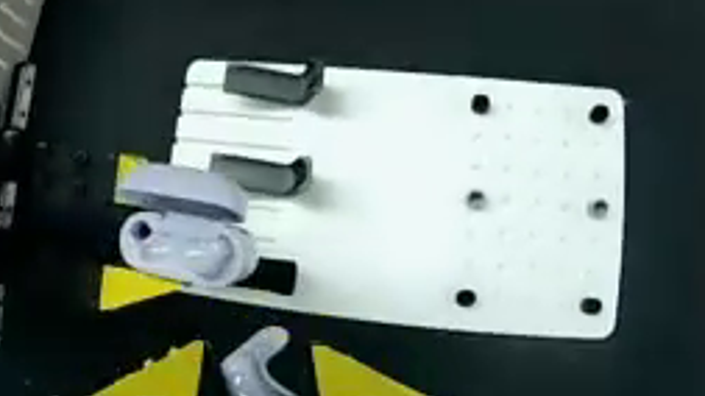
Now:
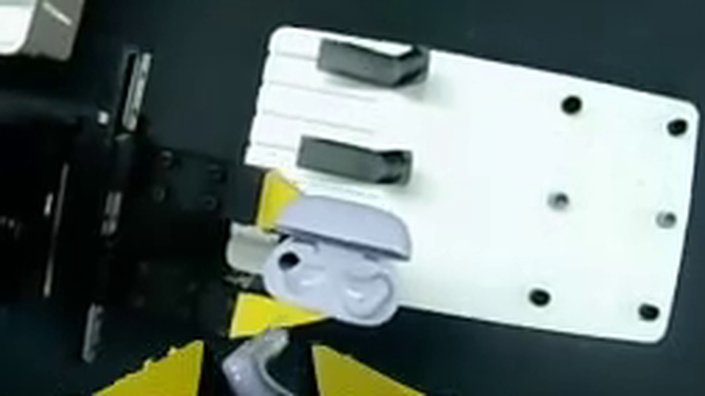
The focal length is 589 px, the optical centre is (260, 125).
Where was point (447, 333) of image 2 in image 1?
[366, 339]
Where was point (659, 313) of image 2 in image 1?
[602, 307]
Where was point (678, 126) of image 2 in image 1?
[600, 113]
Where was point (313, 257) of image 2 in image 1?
[161, 225]
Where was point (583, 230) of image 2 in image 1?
[506, 226]
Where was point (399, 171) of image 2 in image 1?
[301, 179]
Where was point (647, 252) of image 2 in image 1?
[582, 244]
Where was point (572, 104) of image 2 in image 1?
[481, 102]
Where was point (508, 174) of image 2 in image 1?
[419, 176]
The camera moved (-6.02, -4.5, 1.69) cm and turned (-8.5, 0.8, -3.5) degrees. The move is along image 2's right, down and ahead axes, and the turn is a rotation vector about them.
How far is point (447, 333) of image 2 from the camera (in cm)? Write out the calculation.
Same point in image 1: (366, 339)
Lens distortion: too large to triangulate
Estimated depth ≈ 34.2 cm
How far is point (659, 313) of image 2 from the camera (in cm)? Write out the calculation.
Same point in image 1: (602, 307)
Lens distortion: too large to triangulate
Estimated depth ≈ 30.2 cm
